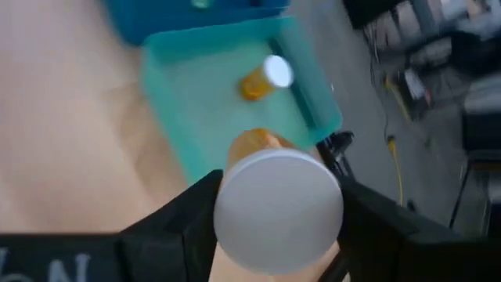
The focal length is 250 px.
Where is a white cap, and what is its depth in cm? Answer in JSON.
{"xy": [279, 207], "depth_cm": 8.3}
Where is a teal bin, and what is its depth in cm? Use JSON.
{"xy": [199, 59], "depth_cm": 34.3}
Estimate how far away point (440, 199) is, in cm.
296.6
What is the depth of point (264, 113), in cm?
39.5
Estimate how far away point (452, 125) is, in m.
3.81
